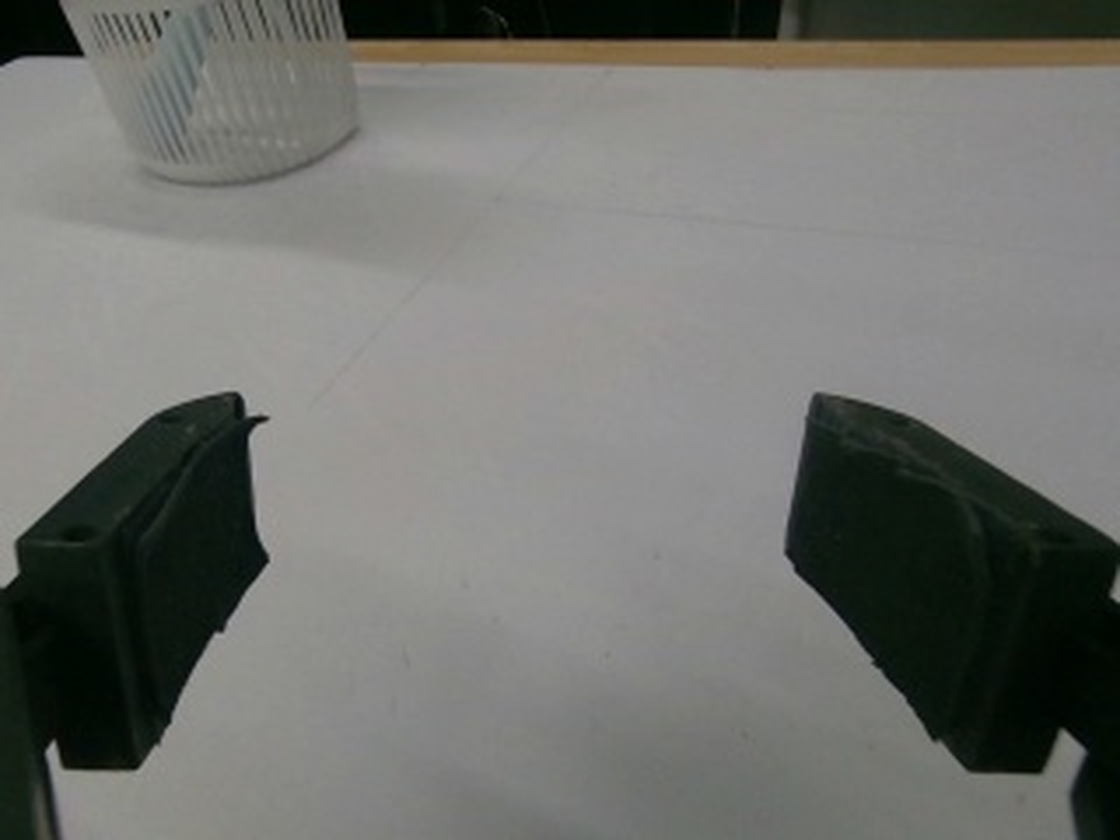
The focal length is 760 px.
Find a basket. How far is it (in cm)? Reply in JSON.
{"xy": [218, 85], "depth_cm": 33.2}
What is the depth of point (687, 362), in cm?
22.4
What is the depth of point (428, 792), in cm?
14.7
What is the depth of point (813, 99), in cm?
33.8
